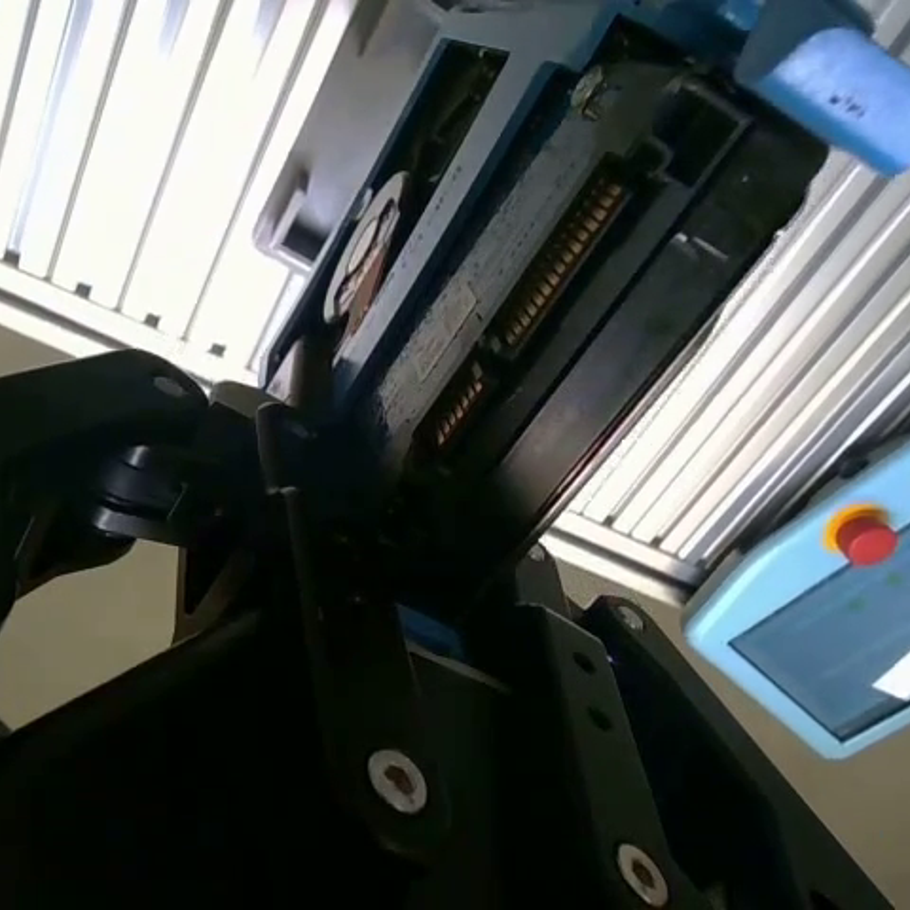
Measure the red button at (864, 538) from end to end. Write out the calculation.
Physical size ≈ 3.1 cm
Edges: (847, 521), (884, 558)
Size in pixels = √((884 - 847)² + (558 - 521)²) = 52 px
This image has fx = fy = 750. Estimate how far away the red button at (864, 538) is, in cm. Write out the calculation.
Distance from the camera = focal length · physical size / size in pixels = 750 · 3.1 / 52 = 44.7 cm
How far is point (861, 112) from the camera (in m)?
0.077
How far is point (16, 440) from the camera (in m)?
0.087
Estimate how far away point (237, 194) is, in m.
0.395
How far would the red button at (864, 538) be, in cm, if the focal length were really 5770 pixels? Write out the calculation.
Distance from the camera = focal length · physical size / size in pixels = 5770 · 3.1 / 52 = 344.0 cm
